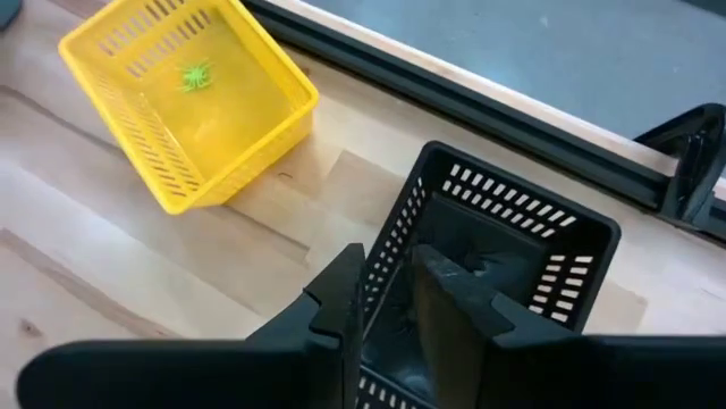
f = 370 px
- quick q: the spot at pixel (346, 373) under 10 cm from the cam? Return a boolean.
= true
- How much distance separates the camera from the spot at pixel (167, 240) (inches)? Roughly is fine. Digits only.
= 11
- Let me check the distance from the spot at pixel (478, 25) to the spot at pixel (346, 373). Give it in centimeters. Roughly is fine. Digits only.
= 134
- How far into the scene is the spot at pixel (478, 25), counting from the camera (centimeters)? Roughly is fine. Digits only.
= 120
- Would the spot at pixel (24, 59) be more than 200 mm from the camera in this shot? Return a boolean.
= true
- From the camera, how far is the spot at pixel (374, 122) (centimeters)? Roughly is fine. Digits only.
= 27
